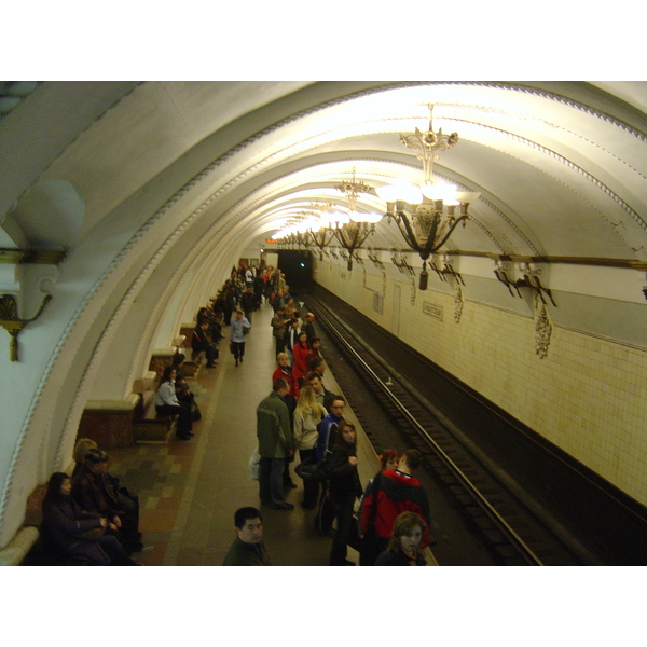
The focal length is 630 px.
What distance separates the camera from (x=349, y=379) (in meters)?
15.7

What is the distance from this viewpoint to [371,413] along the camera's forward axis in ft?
41.5

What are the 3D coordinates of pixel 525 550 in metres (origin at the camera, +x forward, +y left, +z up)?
(6.75, -2.18, -2.44)

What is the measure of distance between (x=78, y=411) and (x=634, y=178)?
5.61 meters

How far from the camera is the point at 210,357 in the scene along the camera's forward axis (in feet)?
41.7

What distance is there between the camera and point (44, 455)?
493 cm

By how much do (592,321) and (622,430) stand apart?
147cm

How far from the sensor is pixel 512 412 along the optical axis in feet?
37.1

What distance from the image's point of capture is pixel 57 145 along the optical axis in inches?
86.7

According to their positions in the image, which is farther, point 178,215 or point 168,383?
point 168,383

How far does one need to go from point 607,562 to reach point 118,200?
6.37 metres

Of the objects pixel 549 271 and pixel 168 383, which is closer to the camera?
pixel 168 383

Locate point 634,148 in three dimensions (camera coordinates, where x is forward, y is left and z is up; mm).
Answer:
(5535, -2747, 1547)

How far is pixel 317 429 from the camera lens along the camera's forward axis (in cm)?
593

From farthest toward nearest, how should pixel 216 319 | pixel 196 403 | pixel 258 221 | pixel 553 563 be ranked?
1. pixel 258 221
2. pixel 216 319
3. pixel 196 403
4. pixel 553 563

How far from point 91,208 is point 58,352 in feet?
3.88

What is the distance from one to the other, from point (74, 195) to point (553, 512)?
7.26 meters

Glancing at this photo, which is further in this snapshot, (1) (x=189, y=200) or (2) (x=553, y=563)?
(2) (x=553, y=563)

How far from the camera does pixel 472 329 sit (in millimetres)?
13109

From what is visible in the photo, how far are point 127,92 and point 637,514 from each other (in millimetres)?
7533

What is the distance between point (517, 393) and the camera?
11062mm

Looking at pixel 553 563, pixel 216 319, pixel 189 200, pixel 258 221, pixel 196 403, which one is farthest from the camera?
pixel 258 221

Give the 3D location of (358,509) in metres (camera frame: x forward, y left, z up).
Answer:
(4.43, -0.25, -1.32)
